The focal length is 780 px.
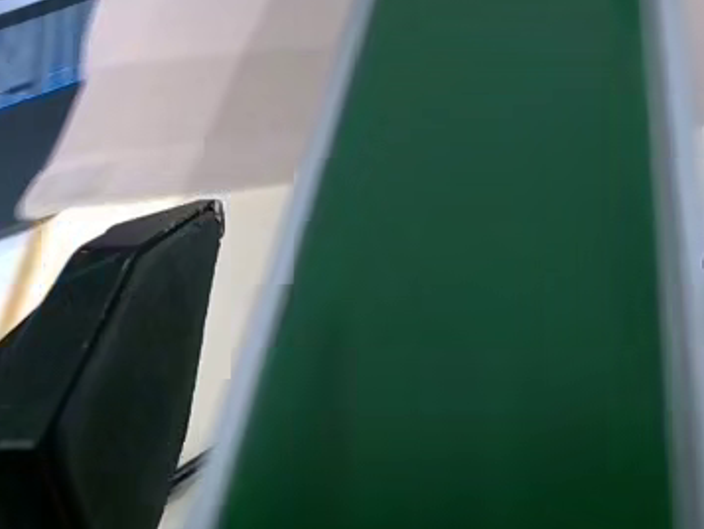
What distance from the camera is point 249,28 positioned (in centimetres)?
34.6

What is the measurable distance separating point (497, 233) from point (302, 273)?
0.035 m

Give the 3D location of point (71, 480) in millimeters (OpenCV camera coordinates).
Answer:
(-22, 17, 65)

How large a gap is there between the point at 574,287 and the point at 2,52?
499 millimetres

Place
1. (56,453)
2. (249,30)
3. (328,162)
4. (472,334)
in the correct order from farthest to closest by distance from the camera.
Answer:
(249,30) > (328,162) > (472,334) > (56,453)

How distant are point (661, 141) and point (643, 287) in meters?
0.036

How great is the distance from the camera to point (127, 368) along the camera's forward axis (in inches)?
2.96

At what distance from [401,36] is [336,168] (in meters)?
0.043

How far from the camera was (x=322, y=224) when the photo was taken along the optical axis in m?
0.143

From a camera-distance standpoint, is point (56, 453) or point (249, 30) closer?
point (56, 453)

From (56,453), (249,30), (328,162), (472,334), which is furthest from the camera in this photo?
(249,30)

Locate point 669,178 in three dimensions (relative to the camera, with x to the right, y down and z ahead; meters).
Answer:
(0.058, -0.016, 0.137)

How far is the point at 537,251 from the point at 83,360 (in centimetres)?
8.0

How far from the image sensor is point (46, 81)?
485 millimetres

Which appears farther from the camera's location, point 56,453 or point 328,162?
point 328,162

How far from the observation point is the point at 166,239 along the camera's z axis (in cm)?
8.9

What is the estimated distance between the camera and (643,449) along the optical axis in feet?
0.341

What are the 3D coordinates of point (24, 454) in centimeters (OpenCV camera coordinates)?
(-2.4, 1.4, 6.2)

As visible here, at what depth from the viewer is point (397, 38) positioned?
0.174 meters

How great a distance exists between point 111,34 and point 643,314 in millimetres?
323

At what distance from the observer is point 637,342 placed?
0.113 metres

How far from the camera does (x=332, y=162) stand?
0.499ft

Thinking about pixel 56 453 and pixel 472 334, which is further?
pixel 472 334
